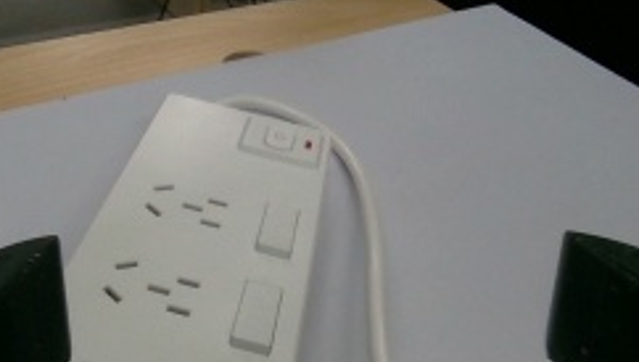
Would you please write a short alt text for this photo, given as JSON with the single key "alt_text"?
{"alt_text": "A white power strip with its cord lying on a pale tabletop, seen between two dark gripper fingers."}
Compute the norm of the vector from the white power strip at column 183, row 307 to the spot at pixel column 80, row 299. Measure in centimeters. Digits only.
3.4
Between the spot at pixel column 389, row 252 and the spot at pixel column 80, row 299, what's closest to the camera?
spot at pixel column 80, row 299
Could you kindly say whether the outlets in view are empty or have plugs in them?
Empty, with nothing plugged in
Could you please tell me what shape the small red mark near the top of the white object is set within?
The small red mark sits within a rectangular panel.
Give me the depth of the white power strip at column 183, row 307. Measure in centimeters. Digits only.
18.9
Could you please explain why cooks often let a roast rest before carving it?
Resting lets the juices settle back through the meat, so less is lost when it is carved.
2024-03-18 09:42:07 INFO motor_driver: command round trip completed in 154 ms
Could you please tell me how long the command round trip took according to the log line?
The command round trip took 154 ms.
